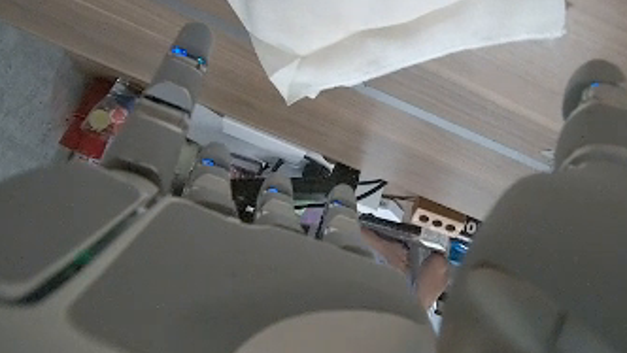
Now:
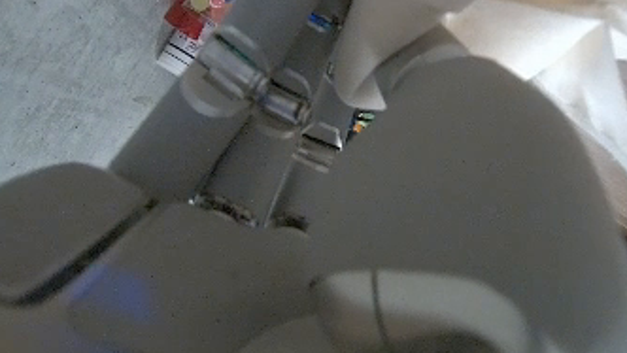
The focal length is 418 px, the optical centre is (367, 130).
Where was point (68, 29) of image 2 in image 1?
out of view
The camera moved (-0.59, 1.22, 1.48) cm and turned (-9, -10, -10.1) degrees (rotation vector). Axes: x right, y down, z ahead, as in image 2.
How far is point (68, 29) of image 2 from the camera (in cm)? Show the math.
In image 1: out of view, so can't triangulate
Depth ≈ 65.2 cm
